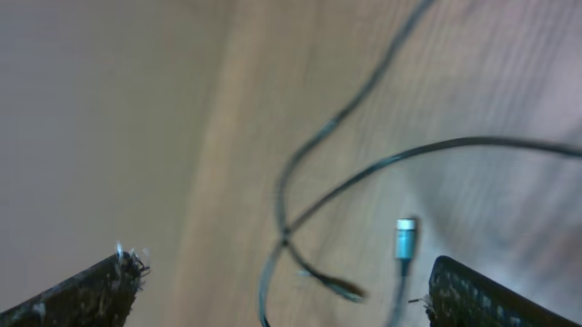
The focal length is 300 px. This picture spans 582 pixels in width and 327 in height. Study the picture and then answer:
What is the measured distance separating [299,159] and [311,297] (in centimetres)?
13.2

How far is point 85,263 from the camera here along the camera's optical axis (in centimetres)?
38.9

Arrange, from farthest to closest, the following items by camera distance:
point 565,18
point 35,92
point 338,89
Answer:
point 35,92
point 338,89
point 565,18

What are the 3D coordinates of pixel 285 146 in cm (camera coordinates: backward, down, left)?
(-31.7, -1.6, 0.3)

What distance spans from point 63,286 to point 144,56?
0.358 meters

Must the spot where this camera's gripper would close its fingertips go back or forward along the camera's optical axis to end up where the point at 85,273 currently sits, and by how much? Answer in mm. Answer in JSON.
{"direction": "back", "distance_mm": 20}

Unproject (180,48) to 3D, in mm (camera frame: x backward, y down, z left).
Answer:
(-387, -149, 142)

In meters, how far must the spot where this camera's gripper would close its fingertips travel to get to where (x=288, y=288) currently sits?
0.222

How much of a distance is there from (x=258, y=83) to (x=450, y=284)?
319mm

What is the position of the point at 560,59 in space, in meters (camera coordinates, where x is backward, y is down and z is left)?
(-0.163, -0.057, -0.151)

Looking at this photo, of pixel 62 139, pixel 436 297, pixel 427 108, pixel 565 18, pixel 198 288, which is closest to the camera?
pixel 436 297

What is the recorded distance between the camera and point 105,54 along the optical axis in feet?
1.104

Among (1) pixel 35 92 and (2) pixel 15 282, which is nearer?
(1) pixel 35 92

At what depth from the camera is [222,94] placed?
1.385 ft

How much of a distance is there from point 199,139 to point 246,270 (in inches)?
8.03

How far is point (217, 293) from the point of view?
1.275 ft

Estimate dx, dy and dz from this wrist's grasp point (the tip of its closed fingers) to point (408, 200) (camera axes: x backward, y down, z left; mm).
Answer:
(-123, -6, -89)

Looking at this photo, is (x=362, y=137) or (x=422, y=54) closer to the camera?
(x=422, y=54)

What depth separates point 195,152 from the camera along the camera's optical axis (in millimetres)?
443

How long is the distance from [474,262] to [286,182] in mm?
179

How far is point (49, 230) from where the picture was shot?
0.352 m

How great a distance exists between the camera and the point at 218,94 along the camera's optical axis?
431 mm

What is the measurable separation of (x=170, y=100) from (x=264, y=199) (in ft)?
0.630

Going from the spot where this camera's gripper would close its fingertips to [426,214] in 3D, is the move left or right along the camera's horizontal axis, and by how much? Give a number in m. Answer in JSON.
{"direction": "right", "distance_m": 0.097}

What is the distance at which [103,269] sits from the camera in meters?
0.079

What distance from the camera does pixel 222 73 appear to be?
42.7cm

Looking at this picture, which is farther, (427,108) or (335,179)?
(335,179)
